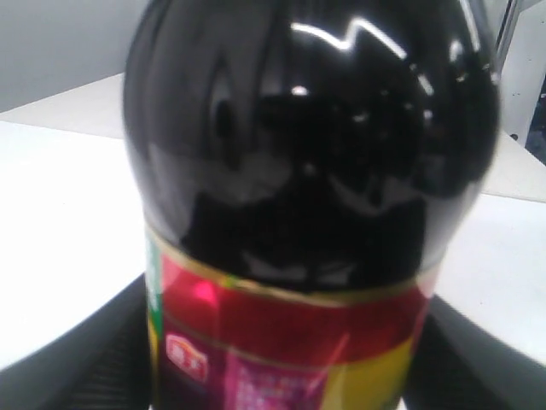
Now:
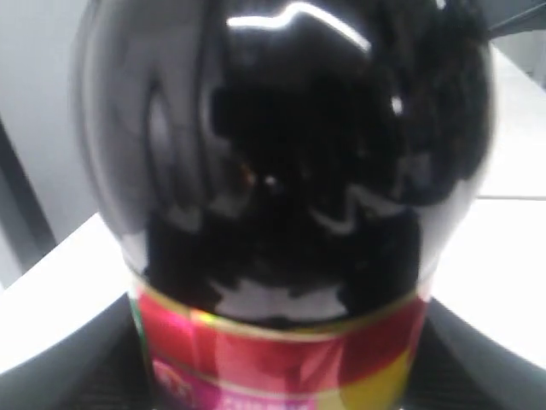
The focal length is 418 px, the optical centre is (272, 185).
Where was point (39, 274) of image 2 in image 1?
out of view
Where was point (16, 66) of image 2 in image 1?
out of view
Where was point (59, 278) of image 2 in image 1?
out of view
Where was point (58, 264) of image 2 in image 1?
out of view
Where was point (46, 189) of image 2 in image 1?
out of view
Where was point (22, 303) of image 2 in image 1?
out of view
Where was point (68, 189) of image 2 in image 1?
out of view
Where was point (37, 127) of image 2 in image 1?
out of view
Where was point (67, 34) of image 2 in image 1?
out of view
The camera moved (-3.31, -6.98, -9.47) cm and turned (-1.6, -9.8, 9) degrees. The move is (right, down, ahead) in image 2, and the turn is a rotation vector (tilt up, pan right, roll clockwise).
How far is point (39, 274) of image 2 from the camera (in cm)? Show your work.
Same point in image 1: out of view, so can't triangulate
Estimated depth ≈ 49.7 cm
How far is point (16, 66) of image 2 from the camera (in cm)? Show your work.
Same point in image 1: out of view, so can't triangulate
Estimated depth ≈ 84.6 cm
